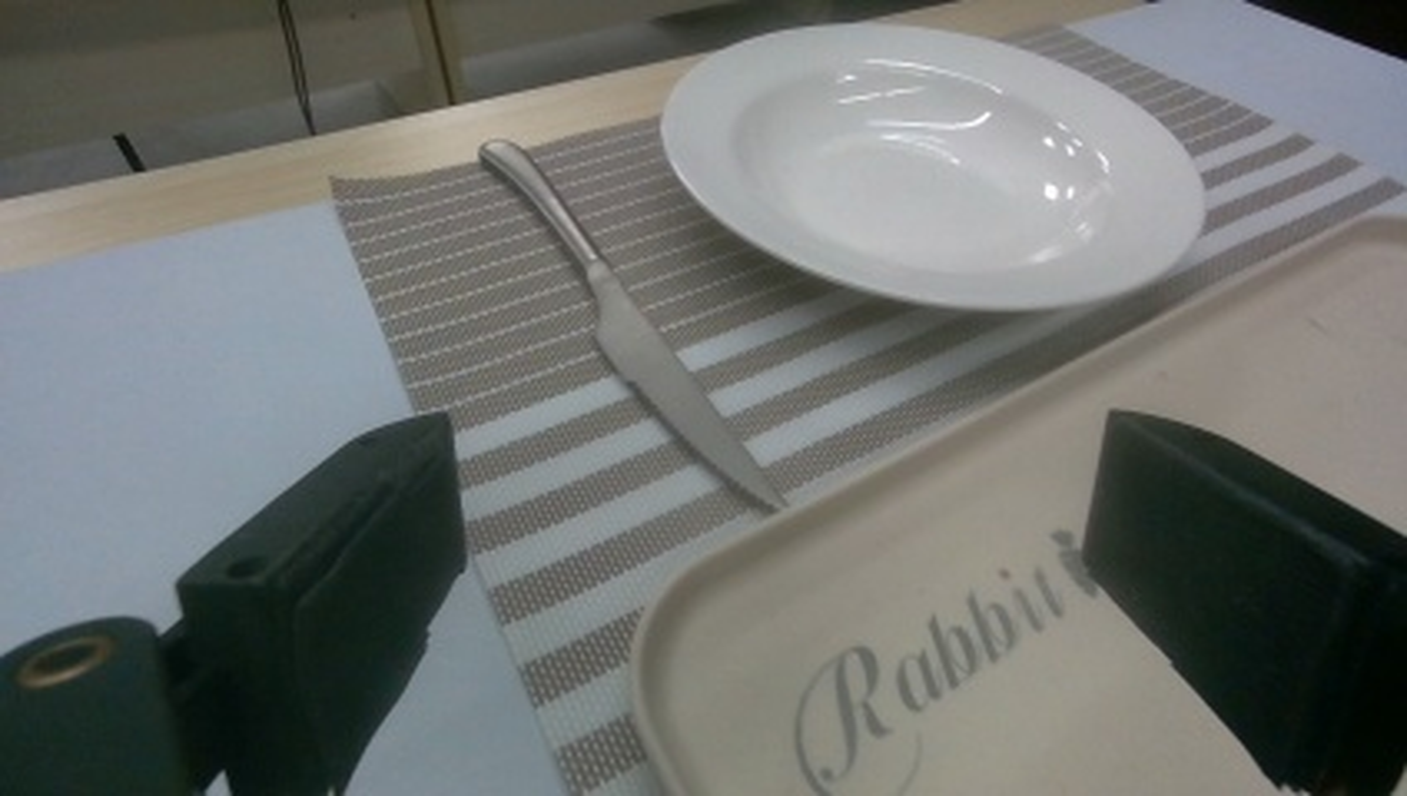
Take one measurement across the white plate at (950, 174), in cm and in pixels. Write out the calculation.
True size ≈ 20.2 cm
Opposite edges: (666, 119), (1201, 216)
Apparent size = sqrt((1201 - 666)^2 + (216 - 119)^2) = 544 px
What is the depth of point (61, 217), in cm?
32.0
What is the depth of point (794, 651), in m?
0.179
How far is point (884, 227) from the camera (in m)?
0.293
